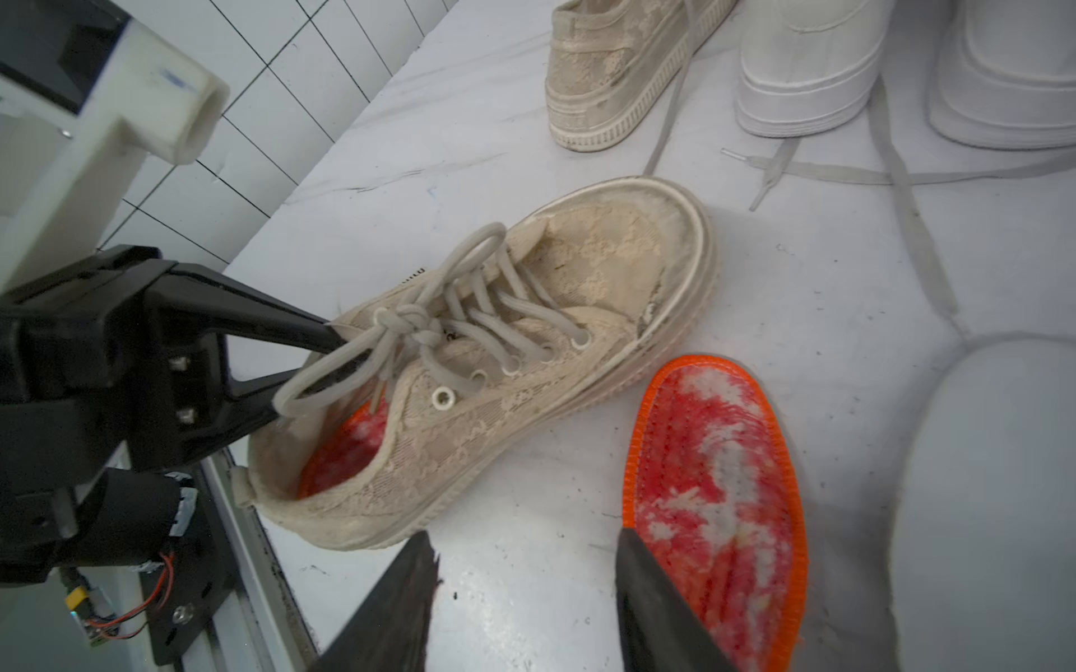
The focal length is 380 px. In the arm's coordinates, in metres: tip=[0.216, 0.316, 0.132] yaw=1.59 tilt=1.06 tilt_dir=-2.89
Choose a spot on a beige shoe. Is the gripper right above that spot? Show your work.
Beige shoe: pixel (525, 359)
Where the gripper would land: (613, 568)
Offset right in the image ≈ -0.014 m
Offset up in the image ≈ 0.069 m
Image right, in the arm's axes = (cos(yaw), sin(yaw)) = (cos(1.59), sin(1.59)) = (-0.019, 1.000)
Image up, in the arm's axes = (-sin(yaw), cos(yaw)) = (-1.000, -0.019)
Move = offset right * image right + offset up * image up = -0.014 * (-0.019, 1.000) + 0.069 * (-1.000, -0.019) = (-0.069, -0.015) m
Goal = tip + move = (0.216, 0.316) + (-0.069, -0.015) = (0.147, 0.301) m
Distance to move = sqrt((-0.069)^2 + (-0.015)^2) = 0.071 m
Lined up (within 0.02 m)? 0.071 >= 0.02, so no
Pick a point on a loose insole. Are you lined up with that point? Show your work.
Loose insole: pixel (715, 483)
Where the gripper would land: (613, 568)
Offset right in the image ≈ 0.054 m
Offset up in the image ≈ 0.032 m
Image right, in the arm's axes = (cos(yaw), sin(yaw)) = (cos(1.59), sin(1.59)) = (-0.019, 1.000)
Image up, in the arm's axes = (-sin(yaw), cos(yaw)) = (-1.000, -0.019)
Move = offset right * image right + offset up * image up = 0.054 * (-0.019, 1.000) + 0.032 * (-1.000, -0.019) = (-0.033, 0.053) m
Goal = tip + move = (0.216, 0.316) + (-0.033, 0.053) = (0.183, 0.369) m
Distance to move = sqrt((-0.033)^2 + 0.053^2) = 0.062 m
Lined up (within 0.02 m)? 0.062 >= 0.02, so no
